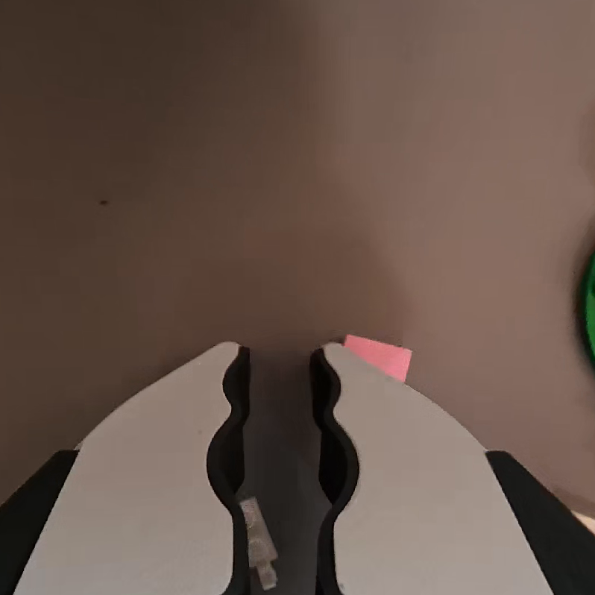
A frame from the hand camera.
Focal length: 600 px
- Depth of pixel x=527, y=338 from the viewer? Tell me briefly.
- In this image, the depth of pixel x=527, y=338 is roughly 0.151 m.
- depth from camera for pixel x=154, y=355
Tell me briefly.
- From the lens, pixel x=154, y=355 is about 0.152 m away.
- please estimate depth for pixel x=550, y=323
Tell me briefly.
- The distance between the lens and pixel x=550, y=323 is 0.151 m.
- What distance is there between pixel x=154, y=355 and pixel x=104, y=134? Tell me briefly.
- The Euclidean distance from pixel x=154, y=355 to pixel x=104, y=134 measures 0.057 m.
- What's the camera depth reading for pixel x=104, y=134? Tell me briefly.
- Seen from the camera, pixel x=104, y=134 lies at a depth of 0.160 m.
